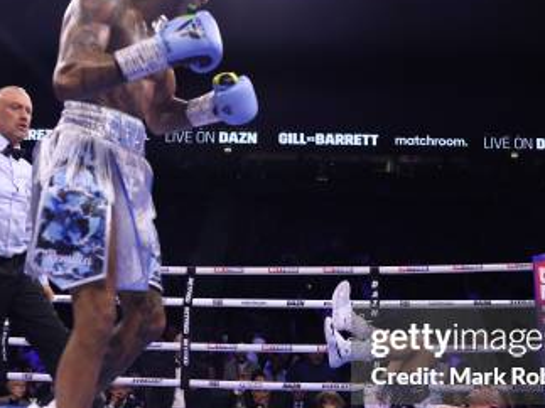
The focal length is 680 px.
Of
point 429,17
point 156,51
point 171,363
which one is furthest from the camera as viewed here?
point 429,17

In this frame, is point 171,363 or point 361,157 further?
point 361,157

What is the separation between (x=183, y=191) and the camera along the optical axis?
11.9 m

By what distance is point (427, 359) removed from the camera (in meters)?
3.11

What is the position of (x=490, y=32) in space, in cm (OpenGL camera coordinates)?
(317, 249, -1007)

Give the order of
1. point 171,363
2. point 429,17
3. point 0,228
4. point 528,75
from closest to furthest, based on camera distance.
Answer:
point 0,228, point 171,363, point 429,17, point 528,75

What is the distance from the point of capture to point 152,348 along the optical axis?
555 cm

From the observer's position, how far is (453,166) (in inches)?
462

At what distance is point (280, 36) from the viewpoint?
10.1 metres

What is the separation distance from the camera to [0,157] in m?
2.79

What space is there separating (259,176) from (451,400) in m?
6.67

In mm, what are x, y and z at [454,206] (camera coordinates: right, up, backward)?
(3265, -54, -12196)

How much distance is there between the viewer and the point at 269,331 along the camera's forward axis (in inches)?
384

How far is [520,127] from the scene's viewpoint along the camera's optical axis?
11670mm

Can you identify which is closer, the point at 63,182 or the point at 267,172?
the point at 63,182

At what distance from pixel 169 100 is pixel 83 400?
36.9 inches

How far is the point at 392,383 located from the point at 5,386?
162 inches

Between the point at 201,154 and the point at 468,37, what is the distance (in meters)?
4.52

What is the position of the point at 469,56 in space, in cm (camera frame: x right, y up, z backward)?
(308, 230, -1077)

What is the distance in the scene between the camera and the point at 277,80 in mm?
11158

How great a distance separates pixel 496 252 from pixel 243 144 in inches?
187

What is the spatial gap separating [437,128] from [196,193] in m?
4.29

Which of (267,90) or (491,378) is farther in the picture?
(267,90)
